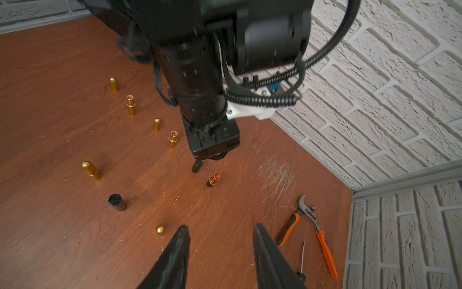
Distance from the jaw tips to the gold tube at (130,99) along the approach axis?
34 centimetres
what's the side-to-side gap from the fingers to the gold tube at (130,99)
left 23 centimetres
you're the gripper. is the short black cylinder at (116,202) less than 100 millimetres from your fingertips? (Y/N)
N
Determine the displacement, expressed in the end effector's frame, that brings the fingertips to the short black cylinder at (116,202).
left 19 centimetres; down 13 centimetres; forward 14 centimetres
